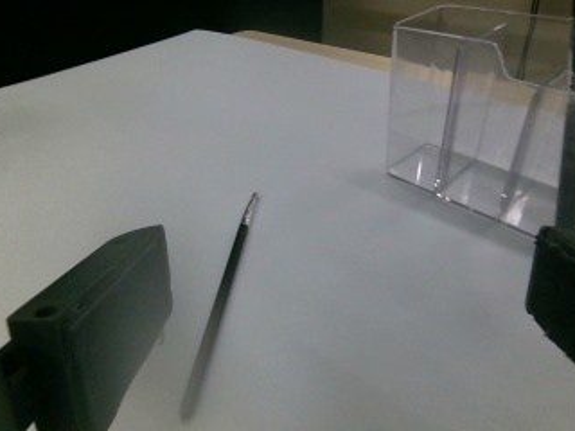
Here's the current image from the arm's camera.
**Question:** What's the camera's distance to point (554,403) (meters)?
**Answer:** Approximately 0.144 m.

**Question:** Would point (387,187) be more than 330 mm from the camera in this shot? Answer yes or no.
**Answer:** No.

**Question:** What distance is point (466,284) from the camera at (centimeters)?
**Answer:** Approximately 19.3 cm.

